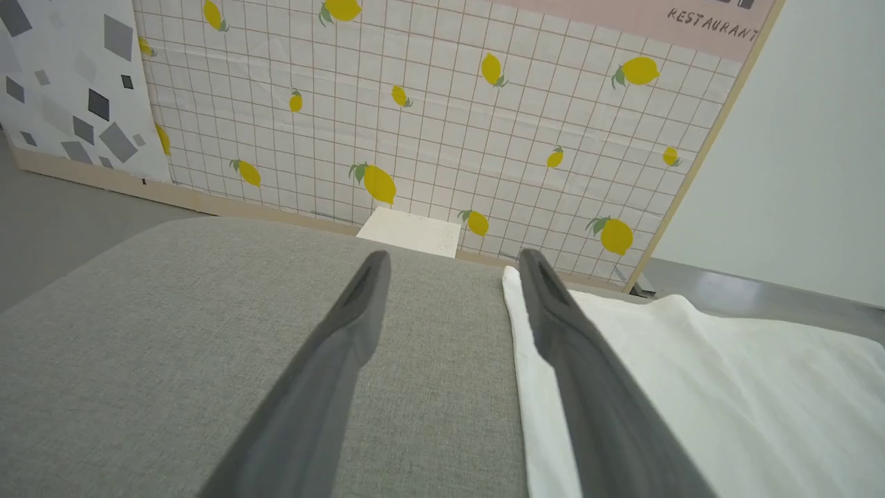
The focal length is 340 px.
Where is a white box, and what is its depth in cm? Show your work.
Pixel: (412, 232)
Edges: (367, 220), (458, 241)
Apparent size = √((458 − 367)² + (241 − 220)²) = 93 px
Actual size ≈ 22.7 cm
Distance = focal length × actual size / apparent size = 340 × 22.7 / 93 = 83.0 cm
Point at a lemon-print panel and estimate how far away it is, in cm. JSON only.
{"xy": [449, 125], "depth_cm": 76.7}
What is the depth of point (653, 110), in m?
0.695
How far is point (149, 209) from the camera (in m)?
0.970
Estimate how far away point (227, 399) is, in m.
0.184
